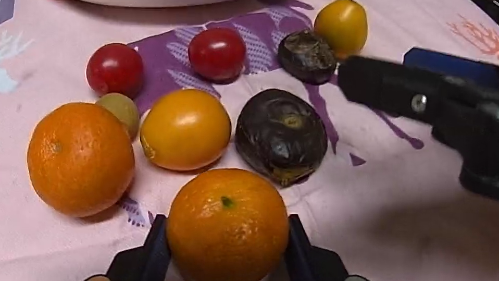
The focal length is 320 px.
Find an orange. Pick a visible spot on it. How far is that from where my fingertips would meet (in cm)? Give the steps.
Where the fingertips would meet: at (225, 228), depth ≈ 13.1 cm
Orange: at (227, 229), depth ≈ 9.7 cm
Ahead = object depth - fingertip depth = 9.7 - 13.1 = -3.4 cm
Right of the fingertips ≈ 0.1 cm
Down from the fingertips ≈ -0.9 cm
Straight-line distance = √(ahead² + right² + down²) = √((-3.4)² + 0.1² + (-0.9)²) = 3.5 cm
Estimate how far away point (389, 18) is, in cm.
24.2
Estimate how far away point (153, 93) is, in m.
0.17
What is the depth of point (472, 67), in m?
0.12
